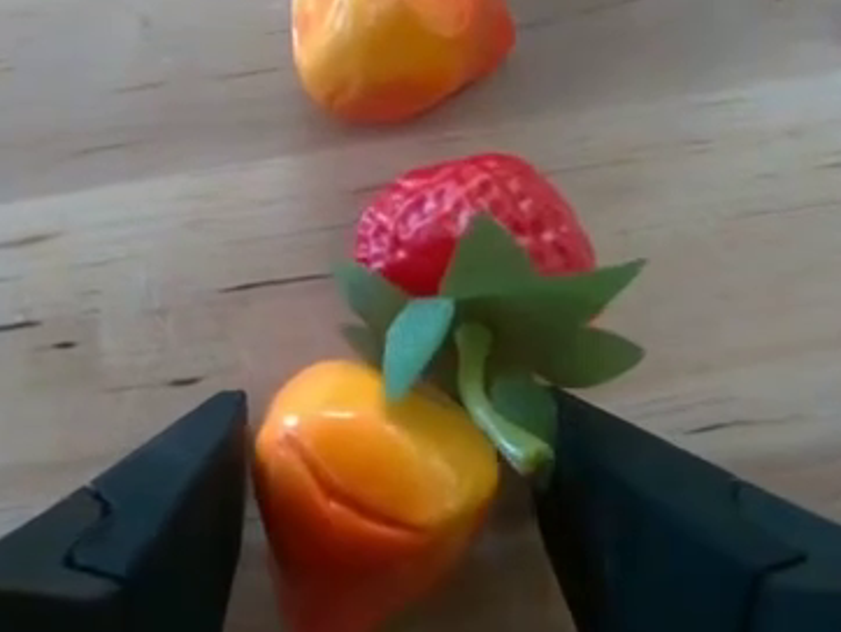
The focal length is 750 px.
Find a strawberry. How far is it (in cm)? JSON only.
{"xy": [417, 217], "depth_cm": 9.3}
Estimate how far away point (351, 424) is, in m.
0.083
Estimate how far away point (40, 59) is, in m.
0.126
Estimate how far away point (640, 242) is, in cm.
11.7
